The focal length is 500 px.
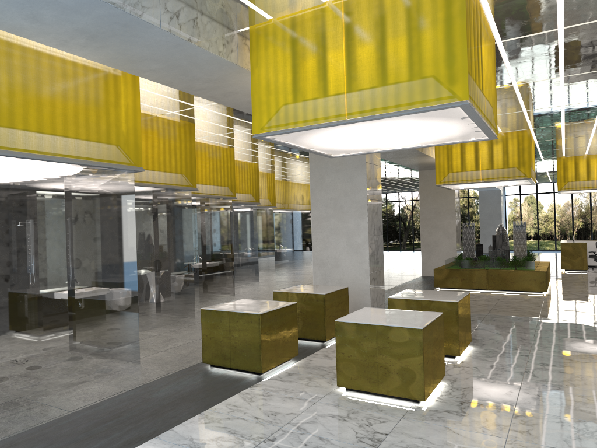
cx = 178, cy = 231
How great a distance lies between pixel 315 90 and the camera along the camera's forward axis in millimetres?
7430

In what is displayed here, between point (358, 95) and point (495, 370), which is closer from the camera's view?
point (358, 95)

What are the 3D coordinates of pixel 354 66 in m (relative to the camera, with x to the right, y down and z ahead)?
(2.52, -2.35, 7.06)

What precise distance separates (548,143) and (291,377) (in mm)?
19438

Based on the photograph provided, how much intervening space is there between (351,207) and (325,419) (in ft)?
26.8

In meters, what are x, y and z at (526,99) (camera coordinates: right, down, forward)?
(9.33, -3.53, 13.30)

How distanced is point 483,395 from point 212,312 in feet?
14.7

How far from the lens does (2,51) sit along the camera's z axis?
755 centimetres

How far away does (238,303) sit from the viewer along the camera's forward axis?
10066 millimetres

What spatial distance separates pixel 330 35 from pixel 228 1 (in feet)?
5.16

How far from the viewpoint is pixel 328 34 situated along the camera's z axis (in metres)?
7.29

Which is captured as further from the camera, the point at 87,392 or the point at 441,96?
the point at 87,392

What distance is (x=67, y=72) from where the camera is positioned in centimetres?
854

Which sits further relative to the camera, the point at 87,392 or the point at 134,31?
the point at 87,392

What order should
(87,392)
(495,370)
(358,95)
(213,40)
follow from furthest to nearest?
(495,370) → (87,392) → (213,40) → (358,95)

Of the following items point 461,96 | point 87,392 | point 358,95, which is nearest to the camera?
point 461,96

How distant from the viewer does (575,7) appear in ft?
25.1

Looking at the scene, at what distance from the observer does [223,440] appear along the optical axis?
6.25m

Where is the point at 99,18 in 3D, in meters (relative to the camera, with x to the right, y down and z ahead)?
(-0.97, -2.70, 6.30)

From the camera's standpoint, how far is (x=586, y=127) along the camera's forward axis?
17.6 meters

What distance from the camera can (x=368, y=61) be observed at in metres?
6.95

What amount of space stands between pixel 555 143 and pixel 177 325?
18.8 m

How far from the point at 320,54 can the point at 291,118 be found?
39.4 inches
